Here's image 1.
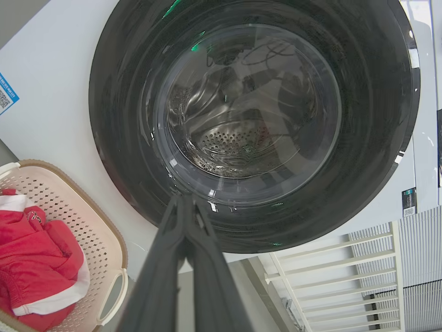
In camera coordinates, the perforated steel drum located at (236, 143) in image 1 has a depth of 0.414 m.
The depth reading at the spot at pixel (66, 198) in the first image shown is 0.398 m.
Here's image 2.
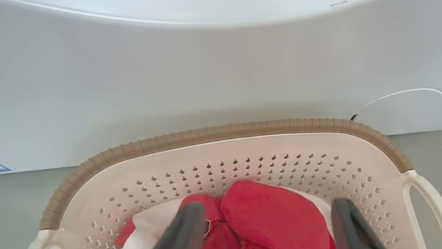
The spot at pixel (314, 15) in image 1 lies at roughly 0.277 m from the camera.
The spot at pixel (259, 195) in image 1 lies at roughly 0.432 m from the camera.
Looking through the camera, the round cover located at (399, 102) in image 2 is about 0.322 m away.
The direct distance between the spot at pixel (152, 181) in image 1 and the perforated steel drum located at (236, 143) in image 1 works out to 0.166 m.
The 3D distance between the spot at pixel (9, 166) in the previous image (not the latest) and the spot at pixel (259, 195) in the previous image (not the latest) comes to 0.410 m.
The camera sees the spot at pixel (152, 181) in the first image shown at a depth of 0.387 m.
